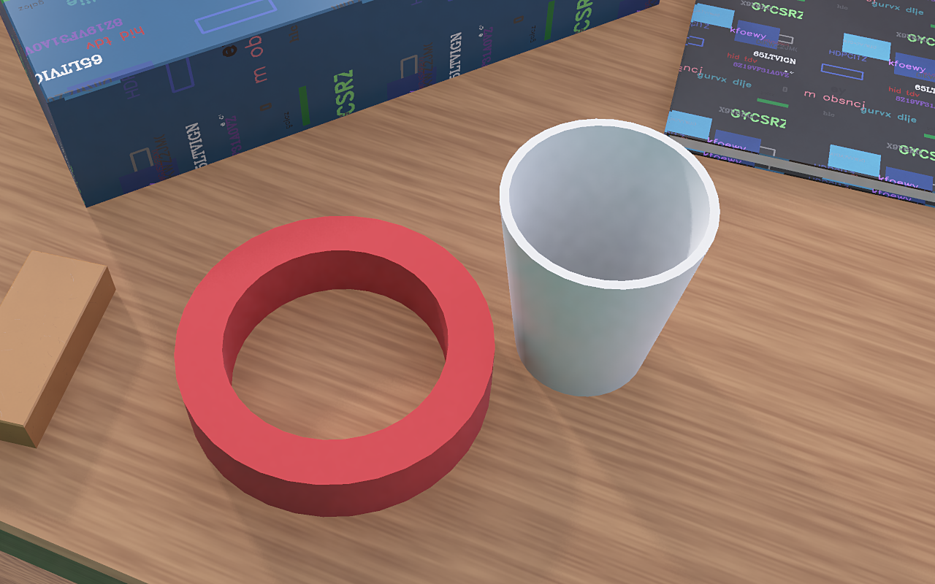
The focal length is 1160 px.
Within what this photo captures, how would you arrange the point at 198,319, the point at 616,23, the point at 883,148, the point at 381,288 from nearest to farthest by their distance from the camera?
the point at 198,319, the point at 381,288, the point at 883,148, the point at 616,23

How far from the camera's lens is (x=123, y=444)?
0.393 m

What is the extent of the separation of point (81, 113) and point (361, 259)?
11.3 centimetres

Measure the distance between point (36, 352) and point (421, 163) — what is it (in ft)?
0.543

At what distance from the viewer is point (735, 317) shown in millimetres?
431

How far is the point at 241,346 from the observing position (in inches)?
16.39

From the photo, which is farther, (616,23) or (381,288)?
(616,23)

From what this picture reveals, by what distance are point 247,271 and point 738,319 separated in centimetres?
18.0

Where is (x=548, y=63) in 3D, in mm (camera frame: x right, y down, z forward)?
(36, -100, 506)

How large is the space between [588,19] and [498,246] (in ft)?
0.423

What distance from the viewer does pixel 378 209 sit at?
1.494ft

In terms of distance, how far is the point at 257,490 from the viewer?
0.376 m

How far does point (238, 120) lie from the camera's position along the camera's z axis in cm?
45.4

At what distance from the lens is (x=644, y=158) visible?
381mm

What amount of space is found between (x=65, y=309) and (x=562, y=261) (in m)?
0.176

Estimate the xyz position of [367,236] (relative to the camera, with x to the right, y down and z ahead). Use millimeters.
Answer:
(-36, -20, 417)

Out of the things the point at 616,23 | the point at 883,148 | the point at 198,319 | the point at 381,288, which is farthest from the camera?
the point at 616,23

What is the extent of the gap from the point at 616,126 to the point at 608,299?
6.4 cm

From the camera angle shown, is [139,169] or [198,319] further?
[139,169]

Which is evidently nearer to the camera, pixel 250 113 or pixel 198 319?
pixel 198 319

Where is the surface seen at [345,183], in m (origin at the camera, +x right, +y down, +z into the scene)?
(-0.049, -0.043, 0.463)

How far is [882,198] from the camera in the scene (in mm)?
467

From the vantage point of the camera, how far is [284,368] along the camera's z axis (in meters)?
0.412
